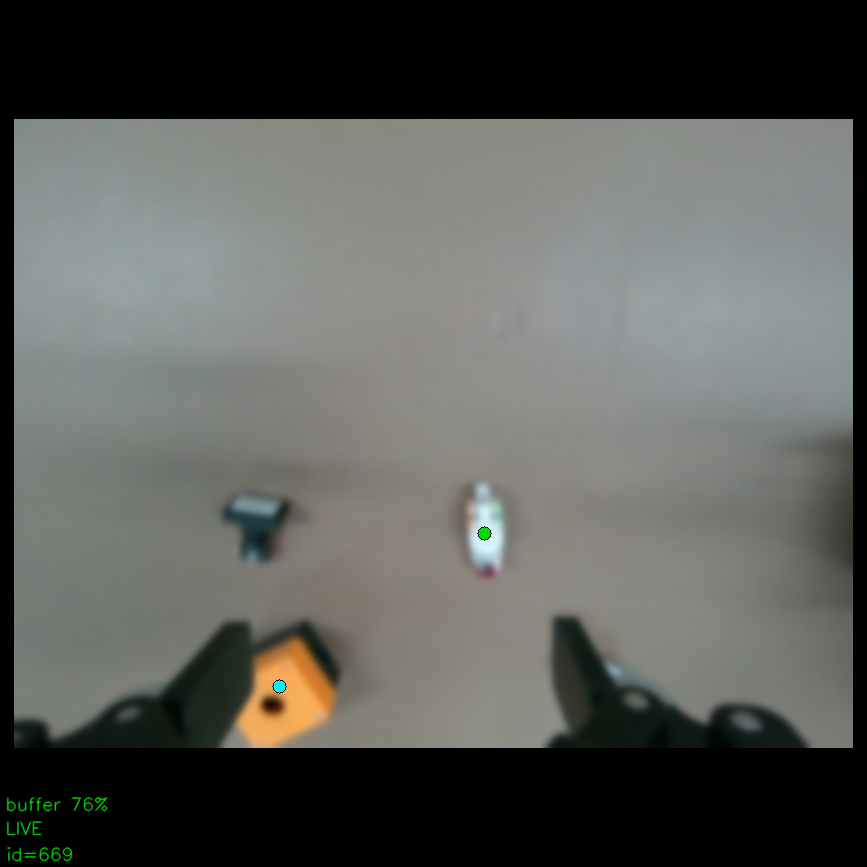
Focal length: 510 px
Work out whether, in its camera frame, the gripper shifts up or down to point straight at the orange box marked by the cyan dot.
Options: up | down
down
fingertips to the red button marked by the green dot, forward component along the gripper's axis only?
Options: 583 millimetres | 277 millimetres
277 millimetres
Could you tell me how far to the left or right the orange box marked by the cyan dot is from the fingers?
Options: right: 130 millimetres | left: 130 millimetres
left: 130 millimetres
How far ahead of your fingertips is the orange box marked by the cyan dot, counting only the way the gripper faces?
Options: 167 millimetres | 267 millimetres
267 millimetres
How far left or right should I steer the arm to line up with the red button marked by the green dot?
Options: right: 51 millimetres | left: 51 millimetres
right: 51 millimetres
